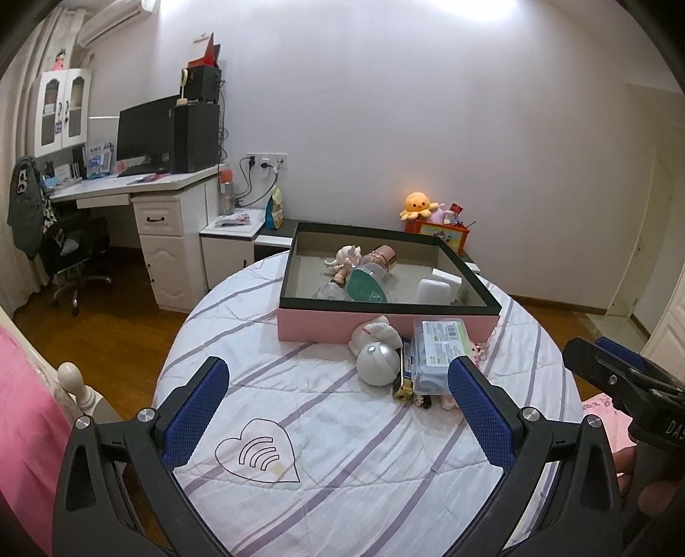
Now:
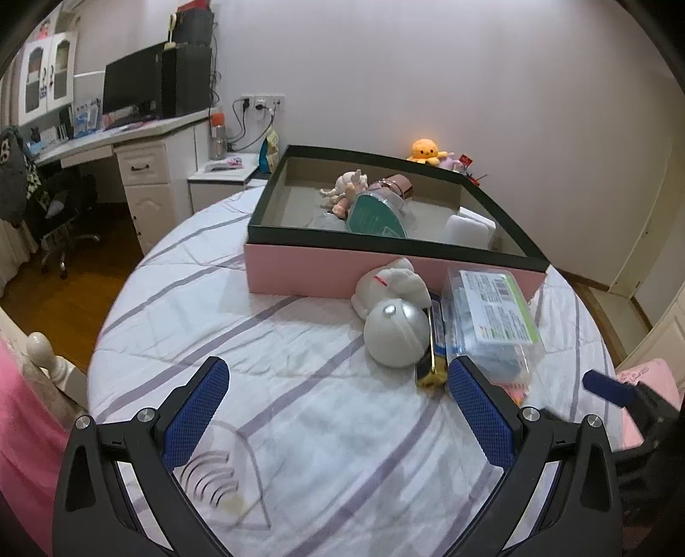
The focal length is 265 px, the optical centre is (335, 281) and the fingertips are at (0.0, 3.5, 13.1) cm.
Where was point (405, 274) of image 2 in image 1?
[382, 326]
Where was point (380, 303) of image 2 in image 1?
[366, 345]
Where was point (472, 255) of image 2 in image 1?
[433, 310]
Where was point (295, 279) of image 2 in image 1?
[309, 331]
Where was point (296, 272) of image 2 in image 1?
[311, 326]
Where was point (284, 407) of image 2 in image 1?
[307, 410]
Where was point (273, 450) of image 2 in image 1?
[301, 434]
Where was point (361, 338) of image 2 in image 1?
[355, 368]
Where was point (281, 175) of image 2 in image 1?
[294, 248]
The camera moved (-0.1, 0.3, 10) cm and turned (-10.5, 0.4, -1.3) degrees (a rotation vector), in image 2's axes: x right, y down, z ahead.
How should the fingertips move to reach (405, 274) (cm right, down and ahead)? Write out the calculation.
Match in image 1: (382, 326)
Lens distortion: small
Corrected for the turn = (382, 326) rotated by (10.5, -0.4, 1.3) degrees = (379, 278)
Parallax in x = 379 − 405 = -26 px
Pixels from centre = 379 − 335 = 44 px
Depth = (focal length × move right − pixels from centre × move ahead) / parallax = (265 × (-0.1) − 44 × 10) / (-26) = (-26.5 − 440) / (-26) = -466.5 / (-26) = 17.9 cm
Right of the camera = (x − centre x) × depth / focal length = (405 − 335) × 17.9 / 265 = 4.7 cm
Down from the camera = (y − centre y) × depth / focal length = (274 − 281) × 17.9 / 265 = -0.5 cm
Offset = (right, down, depth) − fingertips = (4.7, -0.5, 17.9) − (0.0, 3.5, 13.1) = (4.7, -4.0, 4.8) cm
If I closed now, would that point be between the fingertips? no
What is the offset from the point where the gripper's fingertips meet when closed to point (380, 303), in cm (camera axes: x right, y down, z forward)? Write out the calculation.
Match in image 1: (366, 345)
Lens distortion: small
Corrected for the turn = (366, 345) rotated by (10.5, -0.4, 1.3) degrees = (362, 296)
Parallax in x = 362 − 380 = -18 px
Pixels from centre = 362 − 335 = 27 px
Depth = (focal length × move right − pixels from centre × move ahead) / parallax = (265 × (-0.1) − 27 × 10) / (-18) = (-26.5 − 270) / (-18) = -296.5 / (-18) = 16.5 cm
Right of the camera = (x − centre x) × depth / focal length = (380 − 335) × 16.5 / 265 = 2.8 cm
Down from the camera = (y − centre y) × depth / focal length = (303 − 281) × 16.5 / 265 = 1.4 cm
Offset = (right, down, depth) − fingertips = (2.8, 1.4, 16.5) − (0.0, 3.5, 13.1) = (2.8, -2.1, 3.4) cm
If I closed now, would that point be between the fingertips? no
